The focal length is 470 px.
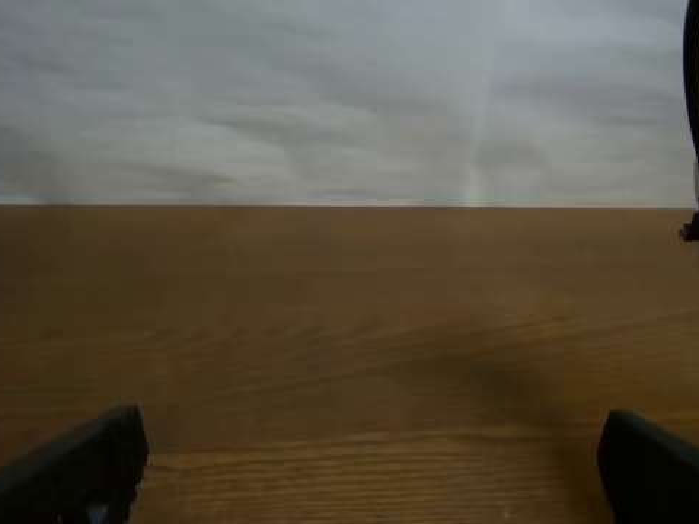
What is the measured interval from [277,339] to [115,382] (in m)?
0.120

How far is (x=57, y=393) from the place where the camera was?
12.98 inches

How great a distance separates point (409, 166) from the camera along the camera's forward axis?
632 mm

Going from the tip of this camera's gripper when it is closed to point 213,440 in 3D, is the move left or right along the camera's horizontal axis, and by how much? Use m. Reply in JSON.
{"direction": "left", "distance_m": 0.090}

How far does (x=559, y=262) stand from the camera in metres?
0.531

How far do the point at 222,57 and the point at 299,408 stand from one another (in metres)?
0.412

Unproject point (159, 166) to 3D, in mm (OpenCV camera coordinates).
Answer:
(-235, -118, 594)

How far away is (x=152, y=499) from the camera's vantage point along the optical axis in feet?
0.870

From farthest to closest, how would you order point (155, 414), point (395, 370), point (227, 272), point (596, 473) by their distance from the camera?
point (227, 272)
point (395, 370)
point (155, 414)
point (596, 473)

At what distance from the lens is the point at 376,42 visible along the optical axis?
55.3 cm

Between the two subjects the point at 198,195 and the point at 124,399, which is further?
the point at 198,195

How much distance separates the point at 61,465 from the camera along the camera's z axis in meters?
0.074

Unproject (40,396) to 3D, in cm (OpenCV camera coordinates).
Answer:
(-21.0, 9.2, 32.7)

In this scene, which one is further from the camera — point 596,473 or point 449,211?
point 449,211

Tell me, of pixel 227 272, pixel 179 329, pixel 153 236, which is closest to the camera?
pixel 179 329

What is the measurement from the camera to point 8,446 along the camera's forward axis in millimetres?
291

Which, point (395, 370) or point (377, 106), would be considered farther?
point (377, 106)

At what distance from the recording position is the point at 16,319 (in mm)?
396

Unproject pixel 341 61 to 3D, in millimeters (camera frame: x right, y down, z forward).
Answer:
(-9, -237, 559)

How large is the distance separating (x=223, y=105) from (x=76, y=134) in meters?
0.174

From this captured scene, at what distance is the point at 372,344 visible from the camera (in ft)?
1.281

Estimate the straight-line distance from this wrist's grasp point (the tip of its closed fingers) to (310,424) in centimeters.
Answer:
23.3

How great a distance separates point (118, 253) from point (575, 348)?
45.3 cm

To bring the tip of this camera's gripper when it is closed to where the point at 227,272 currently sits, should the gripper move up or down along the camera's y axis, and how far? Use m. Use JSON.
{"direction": "up", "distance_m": 0.025}

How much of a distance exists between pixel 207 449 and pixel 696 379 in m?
0.378

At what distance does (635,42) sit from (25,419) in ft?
2.435

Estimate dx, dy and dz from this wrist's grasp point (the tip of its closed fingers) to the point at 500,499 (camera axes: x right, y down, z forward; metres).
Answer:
(0.085, 0.104, 0.175)
